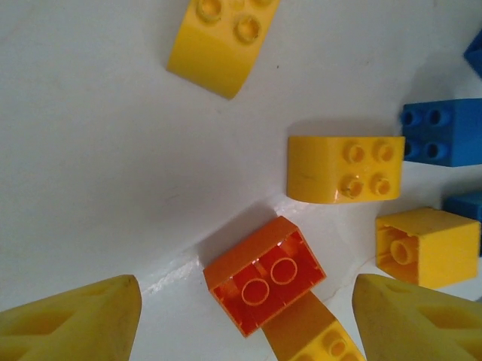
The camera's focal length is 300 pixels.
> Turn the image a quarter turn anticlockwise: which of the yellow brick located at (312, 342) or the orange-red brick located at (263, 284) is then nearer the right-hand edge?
The yellow brick
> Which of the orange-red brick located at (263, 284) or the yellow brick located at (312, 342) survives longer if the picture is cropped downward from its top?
The yellow brick
